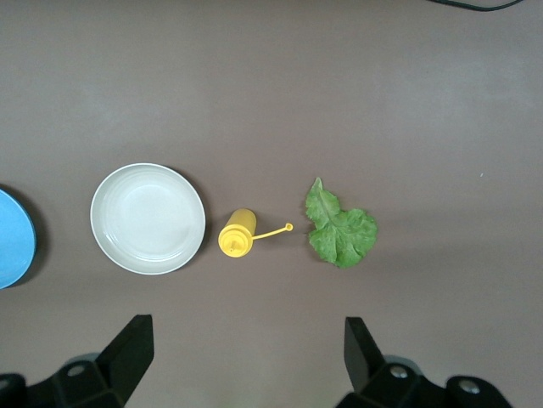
[request] How far forward along the gripper's axis does the leaf sit relative to the gripper's fingertips?
(1) 419 mm
(2) 596 mm
(3) 1206 mm
(4) 848 mm
[reply] 1
[request] distance from fingertips to the yellow squeeze bottle?
(1) 964 mm
(2) 523 mm
(3) 284 mm
[reply] 3
[request] Tell me whether the leaf is left or right of the end effector.
(1) right
(2) left
[reply] 1
